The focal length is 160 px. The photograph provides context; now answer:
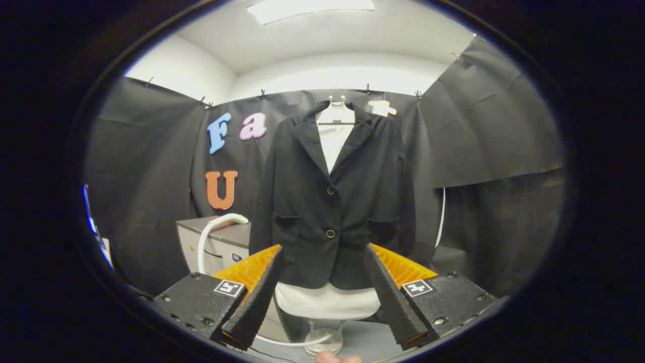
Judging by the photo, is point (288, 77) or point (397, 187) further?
point (288, 77)

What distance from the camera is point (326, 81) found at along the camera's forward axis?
1.031 m

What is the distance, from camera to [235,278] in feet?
0.246

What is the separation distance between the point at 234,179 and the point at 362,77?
4.245 ft

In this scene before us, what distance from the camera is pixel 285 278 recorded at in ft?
1.183

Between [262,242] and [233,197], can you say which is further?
[233,197]

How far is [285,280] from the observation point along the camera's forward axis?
0.358 m

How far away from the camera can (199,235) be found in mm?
451

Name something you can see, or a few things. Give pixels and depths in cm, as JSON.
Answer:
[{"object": "white mannequin torso", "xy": [327, 302], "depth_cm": 33.7}, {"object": "white curved hose", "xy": [201, 243], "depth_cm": 39.3}]

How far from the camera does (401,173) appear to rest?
16.90 inches

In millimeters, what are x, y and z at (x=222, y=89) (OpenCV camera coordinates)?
(-1084, -1115, 1132)

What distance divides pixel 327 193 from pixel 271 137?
730mm

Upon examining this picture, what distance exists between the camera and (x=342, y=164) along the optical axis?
42.5cm

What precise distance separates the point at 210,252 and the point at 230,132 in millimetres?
939

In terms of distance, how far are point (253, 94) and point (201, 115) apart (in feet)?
1.680

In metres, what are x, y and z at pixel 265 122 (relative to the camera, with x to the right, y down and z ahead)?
(-0.412, -0.464, 0.960)

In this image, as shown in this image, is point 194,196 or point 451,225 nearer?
point 451,225

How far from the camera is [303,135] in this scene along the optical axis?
17.90 inches
